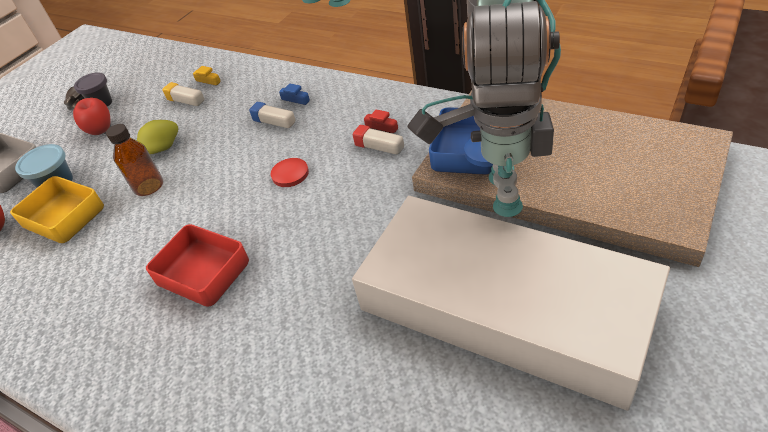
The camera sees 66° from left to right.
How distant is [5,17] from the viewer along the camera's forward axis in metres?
2.756

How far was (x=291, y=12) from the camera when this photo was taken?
127.04 inches

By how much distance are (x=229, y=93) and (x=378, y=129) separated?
0.314 m

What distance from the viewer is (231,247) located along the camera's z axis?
0.764 meters

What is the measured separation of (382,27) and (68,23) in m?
1.986

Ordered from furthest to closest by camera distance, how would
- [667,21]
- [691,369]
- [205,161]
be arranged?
[667,21] > [205,161] > [691,369]

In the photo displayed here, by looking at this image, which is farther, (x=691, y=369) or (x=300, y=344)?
(x=300, y=344)

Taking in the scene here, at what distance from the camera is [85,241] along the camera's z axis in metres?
0.838

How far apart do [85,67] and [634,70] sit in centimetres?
206.4

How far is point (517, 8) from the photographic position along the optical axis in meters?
0.516

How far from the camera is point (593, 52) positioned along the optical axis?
2555 mm

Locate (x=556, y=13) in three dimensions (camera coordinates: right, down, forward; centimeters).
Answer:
(82.5, -96.9, 282.3)

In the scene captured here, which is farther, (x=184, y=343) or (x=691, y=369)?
(x=184, y=343)

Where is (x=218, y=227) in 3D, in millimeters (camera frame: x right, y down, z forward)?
(-230, 16, 819)

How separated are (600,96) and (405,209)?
1890 millimetres

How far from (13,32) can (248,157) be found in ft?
8.293

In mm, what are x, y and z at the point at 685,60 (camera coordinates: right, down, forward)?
(1237, -638, 2422)

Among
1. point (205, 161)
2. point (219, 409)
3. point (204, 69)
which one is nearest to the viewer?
point (219, 409)

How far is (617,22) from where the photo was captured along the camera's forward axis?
8.832 feet

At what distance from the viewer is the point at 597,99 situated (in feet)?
7.638

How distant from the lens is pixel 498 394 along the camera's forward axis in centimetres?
59.3

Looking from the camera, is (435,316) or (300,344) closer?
(435,316)

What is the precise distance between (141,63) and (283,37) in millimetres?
1964
